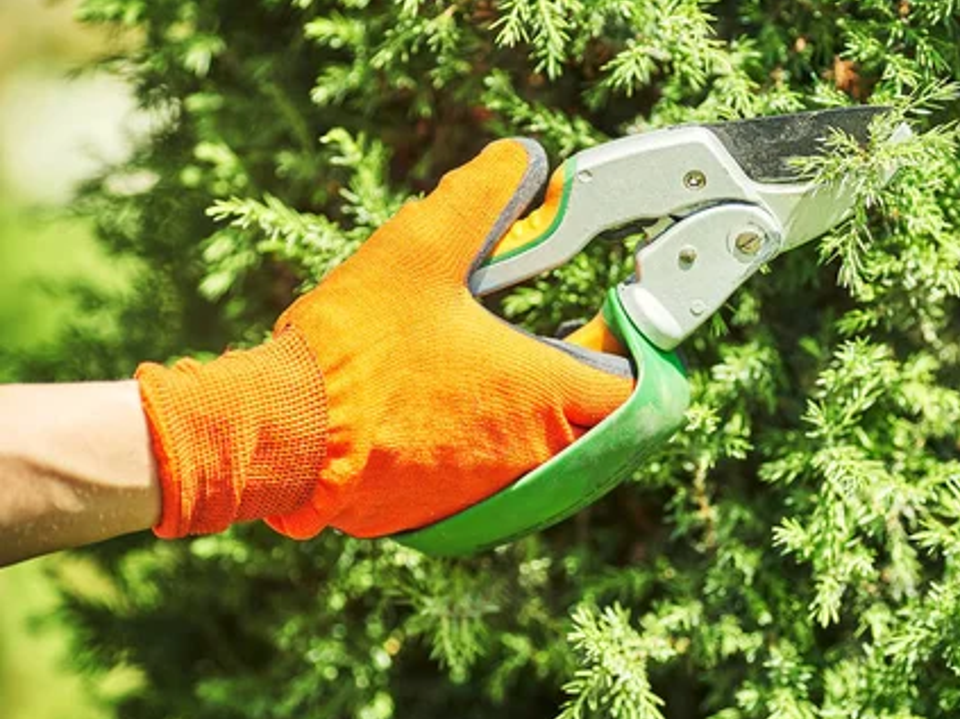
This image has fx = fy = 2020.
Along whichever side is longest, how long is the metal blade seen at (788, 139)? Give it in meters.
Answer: 0.055 m end to end.
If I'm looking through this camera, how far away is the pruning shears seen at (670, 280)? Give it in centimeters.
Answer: Roughly 67.7 cm.
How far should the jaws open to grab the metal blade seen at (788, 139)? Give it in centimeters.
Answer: Something like 2.3 cm.
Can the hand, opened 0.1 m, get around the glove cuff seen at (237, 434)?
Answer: yes
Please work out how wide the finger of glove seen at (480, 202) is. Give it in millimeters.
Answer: 27 mm or so.
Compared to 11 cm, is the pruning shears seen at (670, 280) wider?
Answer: no
